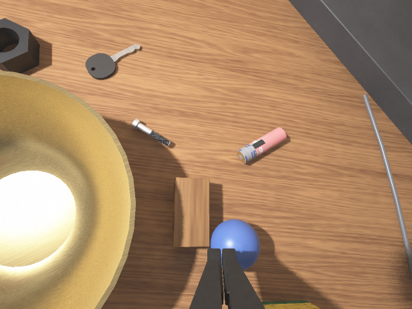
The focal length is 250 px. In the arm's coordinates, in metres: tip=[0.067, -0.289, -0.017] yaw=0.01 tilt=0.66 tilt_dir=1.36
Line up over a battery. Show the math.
Battery: pixel (261, 145)
Where the gripper would land if lowered straight down: (205, 244)
Gap right in the image: about 0.051 m
Gap up in the image: about 0.088 m
Image right, in the arm's axes = (cos(yaw), sin(yaw)) = (cos(0.01), sin(0.01)) = (1.000, 0.010)
Image up, in the arm's axes = (-sin(yaw), cos(yaw)) = (-0.010, 1.000)
Move = gap right * image right + gap up * image up = 0.051 * (1.000, 0.010) + 0.088 * (-0.010, 1.000) = (0.050, 0.089) m
New position = tip + move = (0.067, -0.289) + (0.050, 0.089) = (0.117, -0.200) m
Distance to move = sqrt(0.050^2 + 0.089^2) = 0.102 m
Lined up before the move (within 0.02 m)? 0.102 >= 0.02, so no
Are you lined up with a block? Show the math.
Block: pixel (190, 212)
Where the gripper would land if lowered straight down: (205, 244)
Gap right in the image: about -0.016 m
Gap up in the image: about 0.026 m
Image right, in the arm's axes = (cos(yaw), sin(yaw)) = (cos(0.01), sin(0.01)) = (1.000, 0.010)
Image up, in the arm's axes = (-sin(yaw), cos(yaw)) = (-0.010, 1.000)
Move = gap right * image right + gap up * image up = -0.016 * (1.000, 0.010) + 0.026 * (-0.010, 1.000) = (-0.016, 0.026) m
New position = tip + move = (0.067, -0.289) + (-0.016, 0.026) = (0.051, -0.263) m
Distance to move = sqrt((-0.016)^2 + 0.026^2) = 0.031 m
Lined up (within 0.02 m)? 0.031 >= 0.02, so no
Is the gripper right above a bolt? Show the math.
Bolt: pixel (150, 132)
Where the gripper would land if lowered straight down: (205, 244)
Gap right in the image: about -0.052 m
Gap up in the image: about 0.098 m
Image right, in the arm's axes = (cos(yaw), sin(yaw)) = (cos(0.01), sin(0.01)) = (1.000, 0.010)
Image up, in the arm's axes = (-sin(yaw), cos(yaw)) = (-0.010, 1.000)
Move = gap right * image right + gap up * image up = -0.052 * (1.000, 0.010) + 0.098 * (-0.010, 1.000) = (-0.053, 0.097) m
New position = tip + move = (0.067, -0.289) + (-0.053, 0.097) = (0.014, -0.192) m
Distance to move = sqrt((-0.053)^2 + 0.097^2) = 0.111 m
Lined up (within 0.02 m)? 0.111 >= 0.02, so no
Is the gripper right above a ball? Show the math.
Ball: pixel (237, 240)
Where the gripper would land if lowered straight down: (205, 244)
Gap right in the image: about 0.018 m
Gap up in the image: about 0.007 m
Image right, in the arm's axes = (cos(yaw), sin(yaw)) = (cos(0.01), sin(0.01)) = (1.000, 0.010)
Image up, in the arm's axes = (-sin(yaw), cos(yaw)) = (-0.010, 1.000)
Move = gap right * image right + gap up * image up = 0.018 * (1.000, 0.010) + 0.007 * (-0.010, 1.000) = (0.018, 0.007) m
New position = tip + move = (0.067, -0.289) + (0.018, 0.007) = (0.085, -0.282) m
Distance to move = sqrt(0.018^2 + 0.007^2) = 0.019 m
Lined up (within 0.02 m)? 0.019 < 0.02, so yes
